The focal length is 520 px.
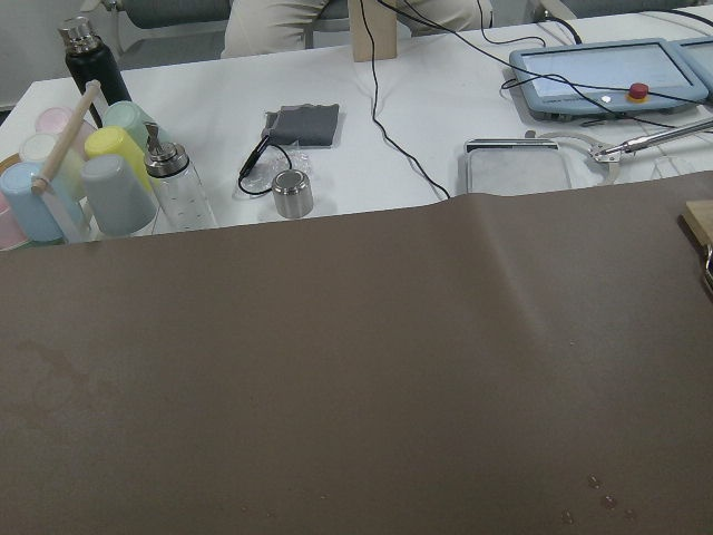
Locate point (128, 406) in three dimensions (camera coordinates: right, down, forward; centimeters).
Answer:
(-20.7, 12.3, 46.9)

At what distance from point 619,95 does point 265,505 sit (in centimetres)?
84.6

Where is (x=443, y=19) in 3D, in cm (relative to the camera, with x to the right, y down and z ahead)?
(20.4, -59.0, 121.8)

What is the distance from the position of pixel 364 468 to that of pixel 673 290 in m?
0.35

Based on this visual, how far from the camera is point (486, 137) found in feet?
2.89

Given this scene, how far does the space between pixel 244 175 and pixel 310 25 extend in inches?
26.80

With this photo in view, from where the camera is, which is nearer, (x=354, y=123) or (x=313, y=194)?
(x=313, y=194)

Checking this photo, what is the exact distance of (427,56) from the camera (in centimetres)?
109.5

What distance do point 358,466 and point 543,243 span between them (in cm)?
31.1

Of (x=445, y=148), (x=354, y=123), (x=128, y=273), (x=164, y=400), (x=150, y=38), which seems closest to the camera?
(x=164, y=400)

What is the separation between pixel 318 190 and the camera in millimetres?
821

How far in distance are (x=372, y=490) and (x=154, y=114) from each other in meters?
0.89

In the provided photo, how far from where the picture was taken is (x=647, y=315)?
1.606 feet

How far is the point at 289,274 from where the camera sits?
0.56 meters

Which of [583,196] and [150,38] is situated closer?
[583,196]

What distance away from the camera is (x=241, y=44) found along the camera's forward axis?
3.892ft

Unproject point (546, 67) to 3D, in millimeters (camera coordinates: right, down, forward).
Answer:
(351, -377, 961)

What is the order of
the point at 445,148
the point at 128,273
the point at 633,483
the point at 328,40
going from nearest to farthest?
the point at 633,483, the point at 128,273, the point at 445,148, the point at 328,40

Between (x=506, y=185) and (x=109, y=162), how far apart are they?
0.52 metres

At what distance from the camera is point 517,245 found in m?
0.56

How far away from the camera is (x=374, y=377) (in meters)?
0.47

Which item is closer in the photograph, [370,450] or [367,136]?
[370,450]

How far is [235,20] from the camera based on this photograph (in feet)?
3.92
